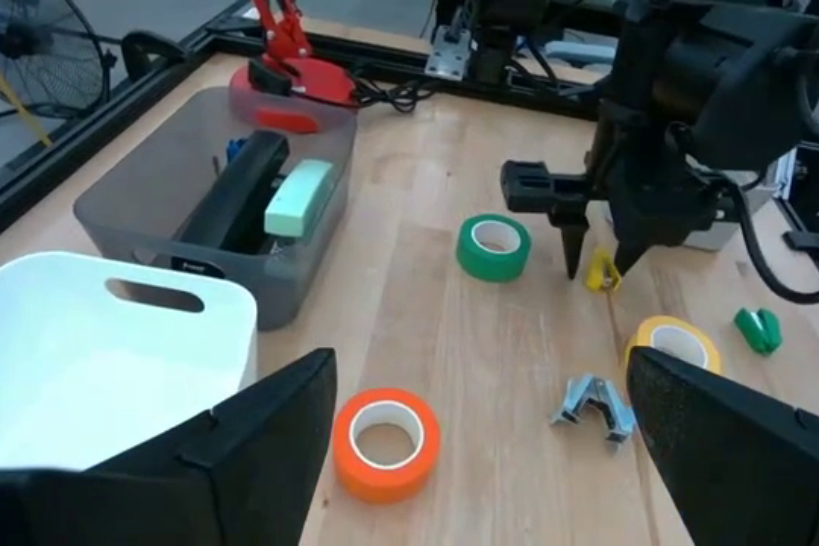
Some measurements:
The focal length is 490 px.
Q: If a robot that mixes up left and right were told to grab the one on the right in this view, which of the dark stapler located at (234,191) or the grey stapler remover located at (595,408) would it grab? Return JSON.
A: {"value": "the dark stapler"}
Q: In image terms, which way, right or left, should the gripper shift to go from the dark stapler located at (234,191) over to the green tape located at (493,247)? Return JSON.
A: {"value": "right"}
Q: As the wrist camera sees it, which direction, right or left, brings the gripper toward contact with the green tape located at (493,247)? Return JSON.
A: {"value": "right"}
Q: Trimming one side off the image so that the grey stapler remover located at (595,408) stays in, which side goes, the right or left? Return JSON.
A: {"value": "left"}
